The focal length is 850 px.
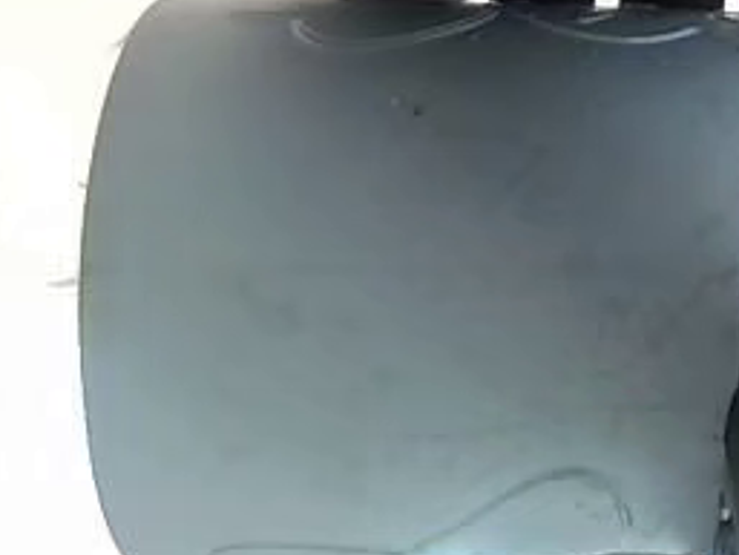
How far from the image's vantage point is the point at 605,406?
7.1 cm

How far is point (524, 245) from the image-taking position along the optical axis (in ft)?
0.233

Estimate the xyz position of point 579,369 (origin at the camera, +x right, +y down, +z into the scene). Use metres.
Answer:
(0.017, 0.008, 0.071)

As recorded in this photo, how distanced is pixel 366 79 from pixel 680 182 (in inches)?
1.16

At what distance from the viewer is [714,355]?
2.70 inches

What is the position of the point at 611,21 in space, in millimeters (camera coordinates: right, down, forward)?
(23, -25, 78)

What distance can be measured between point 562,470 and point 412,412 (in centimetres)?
1.4

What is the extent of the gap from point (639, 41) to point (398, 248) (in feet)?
0.097

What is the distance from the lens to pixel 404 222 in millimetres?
73

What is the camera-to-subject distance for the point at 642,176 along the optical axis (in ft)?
0.228

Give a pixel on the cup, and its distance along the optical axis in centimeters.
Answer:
(409, 289), 7.3 centimeters

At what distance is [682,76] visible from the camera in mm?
72

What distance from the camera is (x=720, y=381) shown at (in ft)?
0.226

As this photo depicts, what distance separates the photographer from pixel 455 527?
0.077 meters
